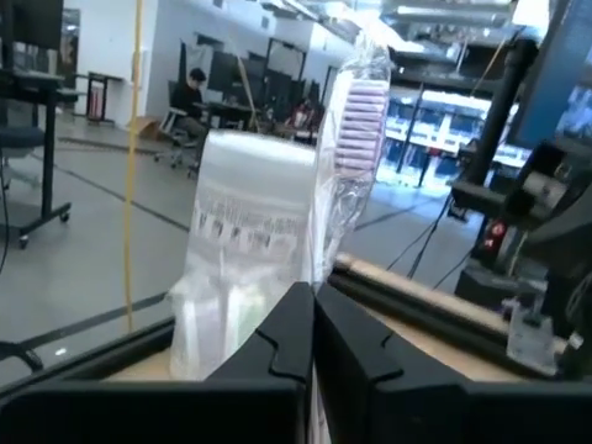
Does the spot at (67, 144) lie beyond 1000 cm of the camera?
no
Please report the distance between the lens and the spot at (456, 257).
~402.5 cm
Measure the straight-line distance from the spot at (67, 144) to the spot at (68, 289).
~353.3 cm
